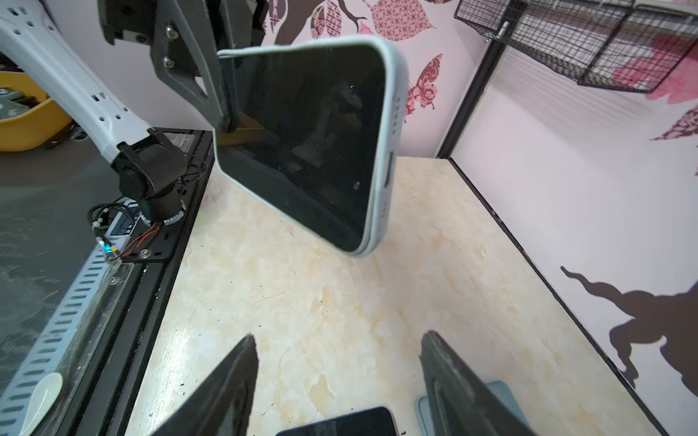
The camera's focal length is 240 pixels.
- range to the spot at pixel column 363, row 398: 13 inches
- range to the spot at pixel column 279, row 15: 22 inches
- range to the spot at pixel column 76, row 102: 13 inches
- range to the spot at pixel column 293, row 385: 13 inches
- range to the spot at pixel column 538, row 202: 22 inches
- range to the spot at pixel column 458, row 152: 32 inches
